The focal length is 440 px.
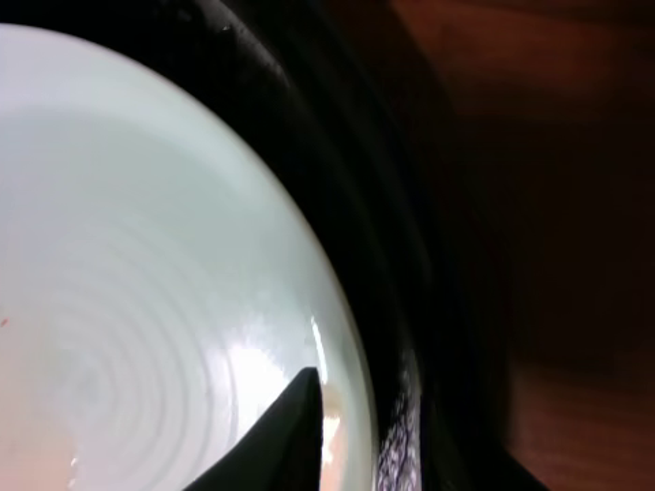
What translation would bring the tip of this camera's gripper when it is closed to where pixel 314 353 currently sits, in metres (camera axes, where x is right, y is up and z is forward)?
(-0.011, 0.006, 0.022)

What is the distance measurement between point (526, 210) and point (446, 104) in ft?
0.104

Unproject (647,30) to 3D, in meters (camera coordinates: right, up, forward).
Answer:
(0.070, 0.047, 0.091)

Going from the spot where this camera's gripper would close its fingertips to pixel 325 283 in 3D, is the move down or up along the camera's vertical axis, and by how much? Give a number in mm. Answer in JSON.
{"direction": "up", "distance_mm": 25}

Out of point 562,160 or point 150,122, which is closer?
point 562,160

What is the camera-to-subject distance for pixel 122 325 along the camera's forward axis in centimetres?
13.2

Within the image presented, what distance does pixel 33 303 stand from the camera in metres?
0.138

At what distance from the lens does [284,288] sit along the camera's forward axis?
0.384ft

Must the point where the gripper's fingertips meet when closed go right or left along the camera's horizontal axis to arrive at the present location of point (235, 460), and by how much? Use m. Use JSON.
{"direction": "left", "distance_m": 0.020}

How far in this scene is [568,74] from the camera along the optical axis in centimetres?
9.6

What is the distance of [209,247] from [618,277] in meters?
0.103

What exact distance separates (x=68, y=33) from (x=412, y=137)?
96 millimetres

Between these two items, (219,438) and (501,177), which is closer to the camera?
(501,177)

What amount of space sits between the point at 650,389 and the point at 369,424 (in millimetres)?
70

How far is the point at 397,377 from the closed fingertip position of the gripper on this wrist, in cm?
2.0

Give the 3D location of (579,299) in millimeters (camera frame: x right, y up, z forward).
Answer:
(61, -13, 102)

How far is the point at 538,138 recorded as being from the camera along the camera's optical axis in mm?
99

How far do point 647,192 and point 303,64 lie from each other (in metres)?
0.086

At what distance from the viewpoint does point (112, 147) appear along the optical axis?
0.124 m

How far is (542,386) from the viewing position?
107 mm

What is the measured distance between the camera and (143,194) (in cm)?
12.4

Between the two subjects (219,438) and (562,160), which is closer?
(562,160)

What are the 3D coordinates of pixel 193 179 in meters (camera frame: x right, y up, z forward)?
(-0.035, 0.017, 0.120)

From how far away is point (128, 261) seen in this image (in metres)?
0.129

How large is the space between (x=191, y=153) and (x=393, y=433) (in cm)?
9.0
